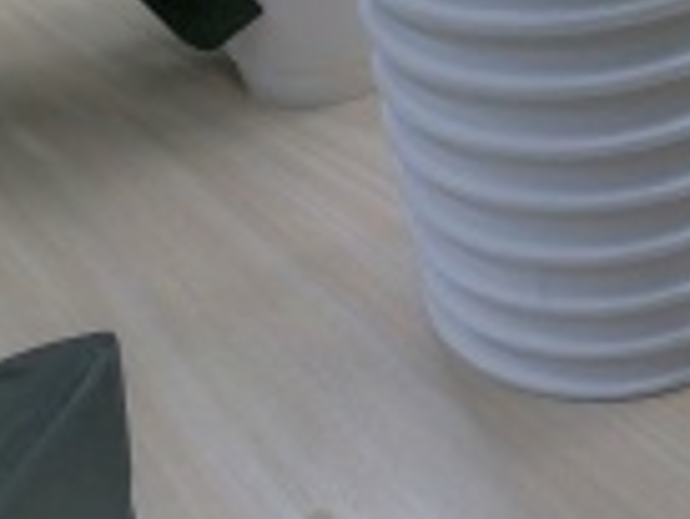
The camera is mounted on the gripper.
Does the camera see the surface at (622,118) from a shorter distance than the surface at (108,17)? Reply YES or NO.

YES.

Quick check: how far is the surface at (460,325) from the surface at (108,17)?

It's about 26.0 centimeters.

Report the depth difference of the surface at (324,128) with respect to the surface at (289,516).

Depth difference is 11.9 centimeters.

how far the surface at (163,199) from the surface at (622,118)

About 17.0 centimeters, straight-line.

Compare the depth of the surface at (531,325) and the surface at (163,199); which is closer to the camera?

the surface at (531,325)

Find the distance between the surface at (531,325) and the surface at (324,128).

It comes to 13.9 centimeters.

